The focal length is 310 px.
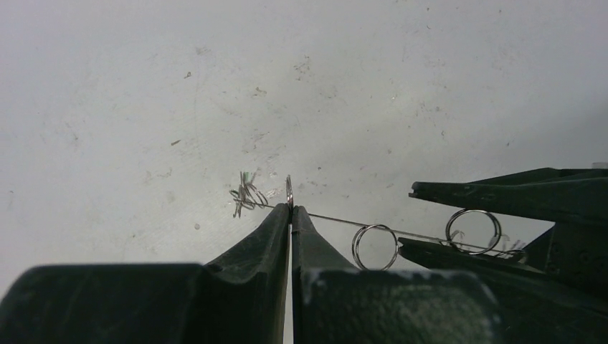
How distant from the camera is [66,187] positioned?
1.234 ft

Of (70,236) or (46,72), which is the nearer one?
(70,236)

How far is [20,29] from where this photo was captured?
40.7 centimetres

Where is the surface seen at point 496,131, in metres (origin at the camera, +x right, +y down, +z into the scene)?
(0.262, -0.060, 0.415)

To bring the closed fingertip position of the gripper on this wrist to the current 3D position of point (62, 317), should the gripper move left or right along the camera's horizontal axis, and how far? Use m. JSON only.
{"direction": "left", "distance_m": 0.019}

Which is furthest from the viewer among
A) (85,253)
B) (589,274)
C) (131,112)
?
(131,112)

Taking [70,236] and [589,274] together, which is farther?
[70,236]

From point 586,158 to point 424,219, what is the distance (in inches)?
9.63

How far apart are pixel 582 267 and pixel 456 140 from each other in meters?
0.310

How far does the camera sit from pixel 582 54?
44.1cm

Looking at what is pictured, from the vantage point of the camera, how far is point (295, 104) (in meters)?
0.408

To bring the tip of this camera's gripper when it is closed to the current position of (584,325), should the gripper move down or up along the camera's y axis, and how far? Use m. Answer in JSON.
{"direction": "down", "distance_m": 0.034}

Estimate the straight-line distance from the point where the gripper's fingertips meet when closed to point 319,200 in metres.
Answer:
0.241

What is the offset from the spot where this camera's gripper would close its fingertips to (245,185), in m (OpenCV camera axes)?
(-0.065, -0.004, 0.238)

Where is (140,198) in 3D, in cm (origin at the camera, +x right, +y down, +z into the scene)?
(-19.9, 2.7, 37.8)

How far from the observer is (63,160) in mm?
381

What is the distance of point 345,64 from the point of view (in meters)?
0.421

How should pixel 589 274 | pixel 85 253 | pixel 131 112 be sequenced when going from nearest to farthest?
pixel 589 274 → pixel 85 253 → pixel 131 112

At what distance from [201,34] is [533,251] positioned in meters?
0.516

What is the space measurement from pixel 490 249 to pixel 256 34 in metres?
0.414

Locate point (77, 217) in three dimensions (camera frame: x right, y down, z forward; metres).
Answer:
(-0.272, 0.050, 0.371)

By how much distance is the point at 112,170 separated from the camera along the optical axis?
38.3cm

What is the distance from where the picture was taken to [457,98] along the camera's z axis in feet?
1.379

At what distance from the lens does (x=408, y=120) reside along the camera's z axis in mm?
412

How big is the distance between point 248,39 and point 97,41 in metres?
0.201

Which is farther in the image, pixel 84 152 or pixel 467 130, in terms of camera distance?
pixel 467 130

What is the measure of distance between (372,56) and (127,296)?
44.6 cm
